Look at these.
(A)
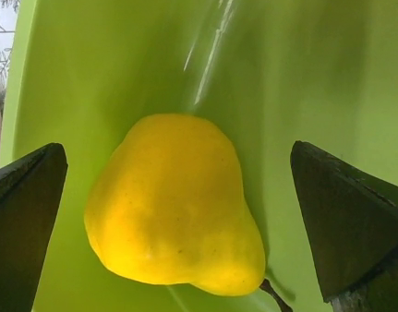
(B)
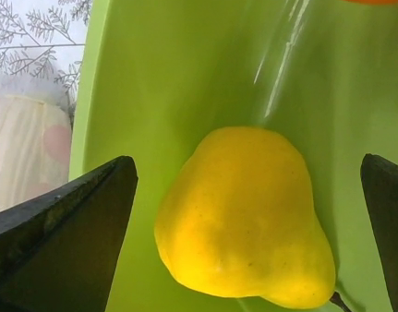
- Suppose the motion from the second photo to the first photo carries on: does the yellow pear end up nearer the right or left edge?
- Left
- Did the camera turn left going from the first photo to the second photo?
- Yes
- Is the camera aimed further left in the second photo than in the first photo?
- Yes
